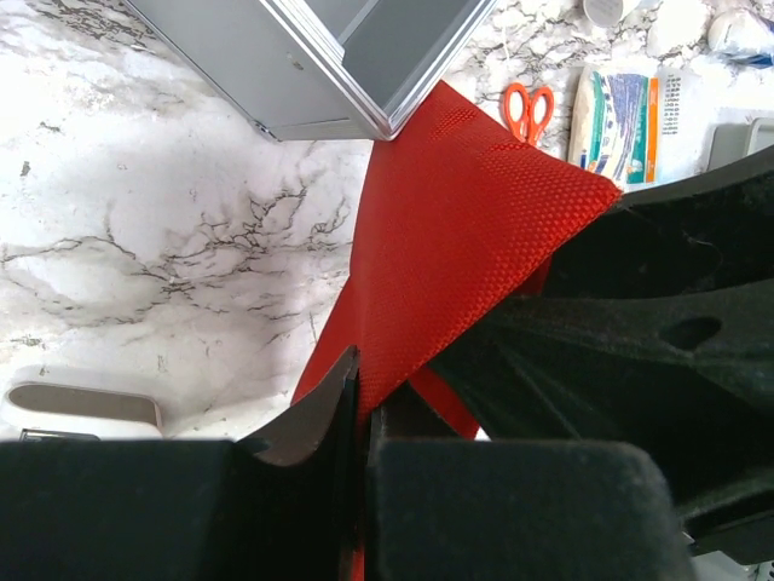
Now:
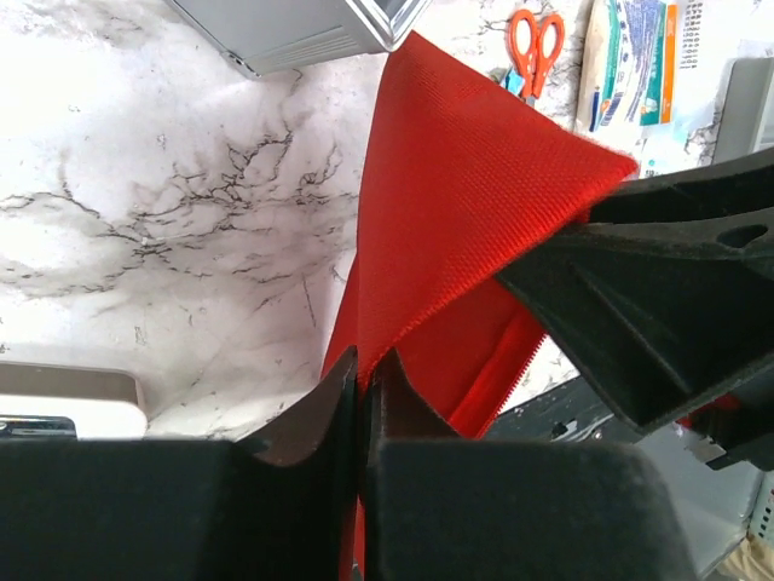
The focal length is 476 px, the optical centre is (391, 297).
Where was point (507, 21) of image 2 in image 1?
[501, 92]
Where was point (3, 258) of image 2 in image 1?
[51, 291]
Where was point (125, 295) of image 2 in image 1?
[151, 327]
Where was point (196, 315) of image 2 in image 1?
[213, 347]
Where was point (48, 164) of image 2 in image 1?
[97, 212]
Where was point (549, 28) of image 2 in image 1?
[540, 98]
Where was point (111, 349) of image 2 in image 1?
[136, 375]
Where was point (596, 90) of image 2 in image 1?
[583, 152]
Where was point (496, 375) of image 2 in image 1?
moved
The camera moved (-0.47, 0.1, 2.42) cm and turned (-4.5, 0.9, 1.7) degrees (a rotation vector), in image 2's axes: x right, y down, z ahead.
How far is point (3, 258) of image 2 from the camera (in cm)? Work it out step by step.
In image 1: (51, 291)
Lens distortion: small
Without the rotation = (51, 291) rotated by (4.5, -0.9, -1.7) degrees = (38, 264)
Disparity in x = 38 - 3 = 35 px
Pixels from centre = 38 - 391 = -353 px
Depth = (focal length · move right - pixels from centre · move ahead) / disparity = (476 · (-0.47) - (-353) · 2.42) / 35 = (-223.72 - (-854.26)) / 35 = 630.54 / 35 = 18.0 cm
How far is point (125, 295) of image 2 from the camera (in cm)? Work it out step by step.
In image 1: (151, 327)
Lens distortion: small
Without the rotation = (151, 327) rotated by (4.5, -0.9, -1.7) degrees = (143, 297)
Disparity in x = 143 - 125 = 18 px
Pixels from centre = 143 - 391 = -248 px
Depth = (focal length · move right - pixels from centre · move ahead) / disparity = (476 · (-0.47) - (-248) · 2.42) / 18 = (-223.72 - (-600.16)) / 18 = 376.44 / 18 = 20.9 cm
